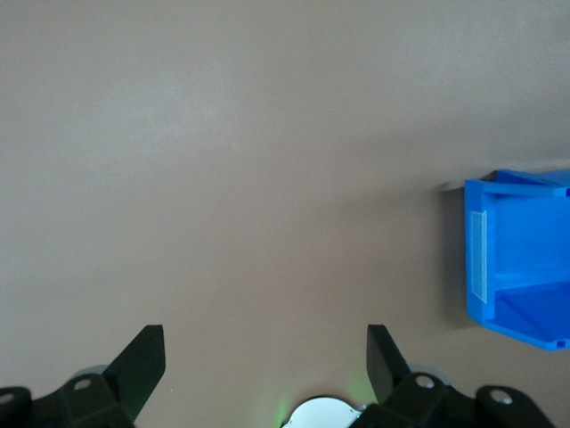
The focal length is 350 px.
The point at (95,45) vs the point at (309,353): is the first one nearer the camera? Return a boolean. Answer: true
Is the point at (175,340) nearer to the point the photo was taken from than the point at (401,168)? Return a boolean. Answer: false
The point at (386,188) is how far from the camera (meters)? Answer: 0.583 meters
Find the distance between the point at (232,20) and the camera. Give it in meters. Answer: 0.525 meters
